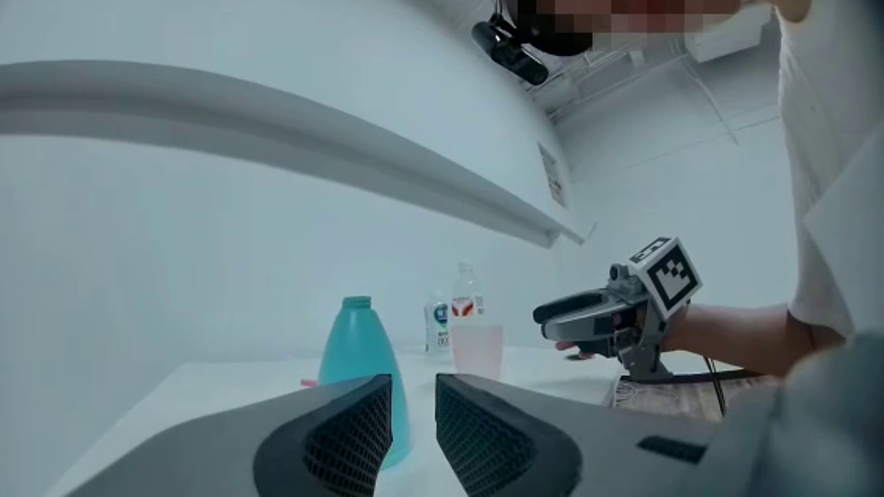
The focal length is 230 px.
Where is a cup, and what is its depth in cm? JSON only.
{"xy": [474, 343], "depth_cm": 30.2}
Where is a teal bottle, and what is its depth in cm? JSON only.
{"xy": [357, 351], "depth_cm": 17.4}
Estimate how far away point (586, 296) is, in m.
0.281
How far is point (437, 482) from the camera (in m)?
0.137
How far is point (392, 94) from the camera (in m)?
0.792
